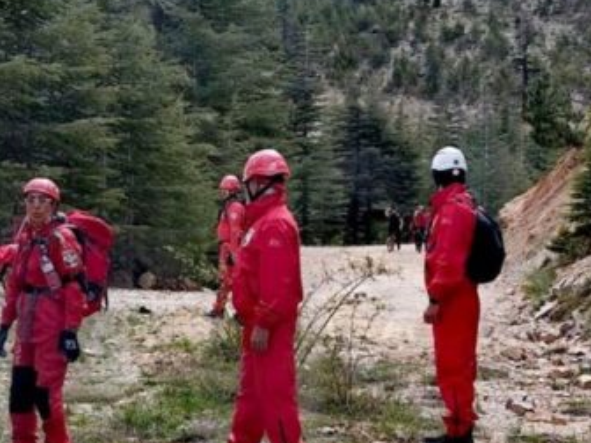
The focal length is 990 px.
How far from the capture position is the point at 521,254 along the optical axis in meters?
22.5

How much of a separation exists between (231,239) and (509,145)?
203 feet

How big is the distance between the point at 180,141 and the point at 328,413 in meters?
17.7

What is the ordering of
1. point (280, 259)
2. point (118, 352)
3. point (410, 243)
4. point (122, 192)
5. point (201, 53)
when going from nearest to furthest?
point (280, 259), point (118, 352), point (122, 192), point (201, 53), point (410, 243)

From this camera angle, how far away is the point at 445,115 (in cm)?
7830

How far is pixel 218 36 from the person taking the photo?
33935 mm

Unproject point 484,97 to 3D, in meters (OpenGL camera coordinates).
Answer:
(14.99, 9.86, -81.59)

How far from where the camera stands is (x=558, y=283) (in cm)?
1515

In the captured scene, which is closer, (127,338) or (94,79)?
(127,338)

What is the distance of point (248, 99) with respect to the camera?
119 feet

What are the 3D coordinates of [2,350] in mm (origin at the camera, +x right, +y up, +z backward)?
(-1970, -868, -6453)

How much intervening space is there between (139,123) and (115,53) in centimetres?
208

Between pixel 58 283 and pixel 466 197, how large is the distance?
2.87 m

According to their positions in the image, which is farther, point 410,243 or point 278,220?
point 410,243

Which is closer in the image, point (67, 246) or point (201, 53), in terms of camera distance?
point (67, 246)

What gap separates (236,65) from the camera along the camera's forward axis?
34540 mm

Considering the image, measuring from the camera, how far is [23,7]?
2182 cm

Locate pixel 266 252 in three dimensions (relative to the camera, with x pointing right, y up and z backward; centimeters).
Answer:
(-18, -18, -593)

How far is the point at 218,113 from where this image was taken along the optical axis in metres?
34.3

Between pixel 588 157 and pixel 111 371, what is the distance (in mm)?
12180

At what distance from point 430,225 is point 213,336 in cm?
421

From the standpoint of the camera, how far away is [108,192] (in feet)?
73.6

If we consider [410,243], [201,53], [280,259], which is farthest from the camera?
[410,243]
